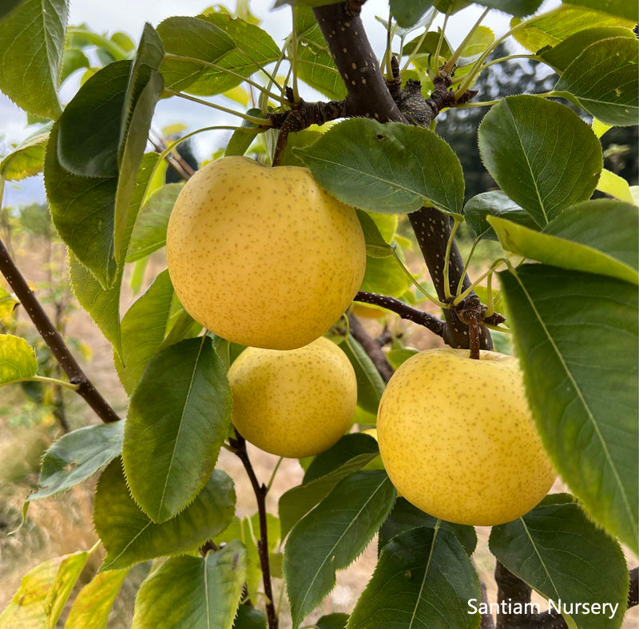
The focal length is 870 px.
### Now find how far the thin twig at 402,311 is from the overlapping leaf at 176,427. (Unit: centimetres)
Somewhere around 13 centimetres.

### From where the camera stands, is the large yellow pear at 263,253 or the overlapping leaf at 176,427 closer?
It looks like the large yellow pear is nearer.

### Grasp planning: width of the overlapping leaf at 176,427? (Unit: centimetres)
Best guess: 4 centimetres.

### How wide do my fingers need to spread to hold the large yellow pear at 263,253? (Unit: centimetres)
I'd say 8 centimetres.

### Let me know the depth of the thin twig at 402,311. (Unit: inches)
I'd estimate 18 inches.

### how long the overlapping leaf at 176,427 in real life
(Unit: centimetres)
Best guess, 8 centimetres.

